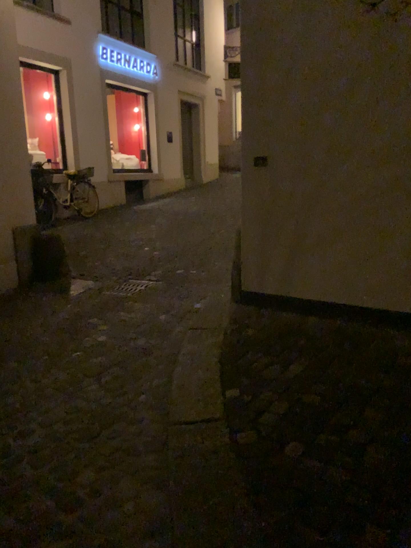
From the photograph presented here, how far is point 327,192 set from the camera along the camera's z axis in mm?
3234

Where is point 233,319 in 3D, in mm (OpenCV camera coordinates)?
(221, 392, 3451)

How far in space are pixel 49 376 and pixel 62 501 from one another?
1.14 metres

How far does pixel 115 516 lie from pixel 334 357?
5.09 feet

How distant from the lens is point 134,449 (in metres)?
2.08

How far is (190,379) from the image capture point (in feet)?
8.42

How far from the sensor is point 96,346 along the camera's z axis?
322 centimetres

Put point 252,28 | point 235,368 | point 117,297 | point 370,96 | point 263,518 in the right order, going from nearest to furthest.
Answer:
1. point 263,518
2. point 235,368
3. point 370,96
4. point 252,28
5. point 117,297

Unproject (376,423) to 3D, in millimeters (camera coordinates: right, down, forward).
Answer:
(772, 699, 2012)

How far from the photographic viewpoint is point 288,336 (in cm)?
306

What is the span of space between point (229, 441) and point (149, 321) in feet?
5.84

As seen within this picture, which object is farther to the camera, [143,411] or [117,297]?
[117,297]

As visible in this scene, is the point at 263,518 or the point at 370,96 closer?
the point at 263,518

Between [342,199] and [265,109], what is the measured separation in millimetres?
893

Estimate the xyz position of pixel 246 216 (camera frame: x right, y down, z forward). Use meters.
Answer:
(0.34, -0.42, 3.62)

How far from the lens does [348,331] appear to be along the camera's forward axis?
9.98ft

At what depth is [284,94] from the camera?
10.8ft

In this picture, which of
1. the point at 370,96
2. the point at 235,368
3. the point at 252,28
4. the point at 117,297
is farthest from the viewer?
the point at 117,297

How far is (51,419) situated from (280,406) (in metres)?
1.18

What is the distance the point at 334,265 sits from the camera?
3.31m

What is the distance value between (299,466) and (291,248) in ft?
6.46

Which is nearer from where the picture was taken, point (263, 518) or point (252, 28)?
point (263, 518)

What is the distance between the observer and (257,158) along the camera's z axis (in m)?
3.47
